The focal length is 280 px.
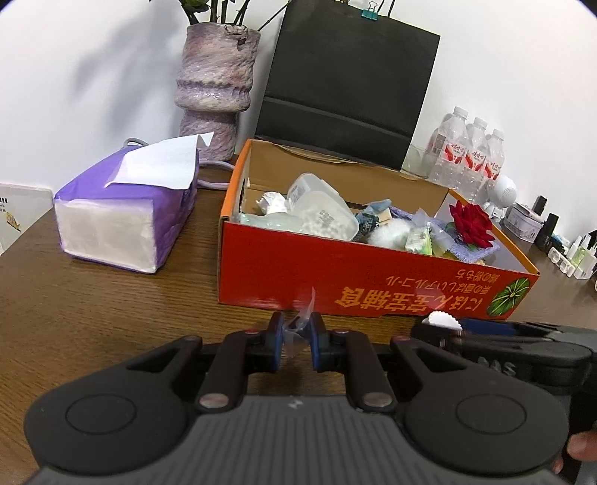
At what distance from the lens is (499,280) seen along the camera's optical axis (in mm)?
214

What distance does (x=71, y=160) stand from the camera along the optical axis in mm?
507

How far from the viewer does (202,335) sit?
0.569 ft

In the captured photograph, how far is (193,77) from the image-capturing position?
346mm

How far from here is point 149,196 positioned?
6.76 inches

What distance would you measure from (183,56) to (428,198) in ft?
1.522

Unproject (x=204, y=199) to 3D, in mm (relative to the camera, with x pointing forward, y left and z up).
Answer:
(332, 116, 66)

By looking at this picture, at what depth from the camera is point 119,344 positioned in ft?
0.480

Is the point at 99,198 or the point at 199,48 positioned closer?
the point at 99,198

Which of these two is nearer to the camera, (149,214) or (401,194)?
(149,214)

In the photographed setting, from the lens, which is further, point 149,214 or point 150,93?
point 150,93

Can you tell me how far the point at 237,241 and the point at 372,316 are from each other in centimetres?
12.7

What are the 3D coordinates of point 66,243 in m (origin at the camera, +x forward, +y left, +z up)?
(0.179, 0.198, 0.007)

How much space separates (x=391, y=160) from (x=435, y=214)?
0.121 metres

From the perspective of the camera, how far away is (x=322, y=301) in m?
0.202

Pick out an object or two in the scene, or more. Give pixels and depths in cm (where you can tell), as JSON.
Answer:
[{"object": "orange-red cardboard box", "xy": [336, 276], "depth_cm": 18.5}, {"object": "small clear plastic wrapper", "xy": [297, 329]}, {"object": "mottled vase", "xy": [215, 85], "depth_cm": 35.8}, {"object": "black paper bag", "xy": [347, 82], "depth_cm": 37.7}, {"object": "purple tissue pack", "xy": [123, 209], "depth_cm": 16.9}]

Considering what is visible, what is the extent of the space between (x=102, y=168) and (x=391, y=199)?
1.267ft

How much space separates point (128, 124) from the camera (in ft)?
1.585
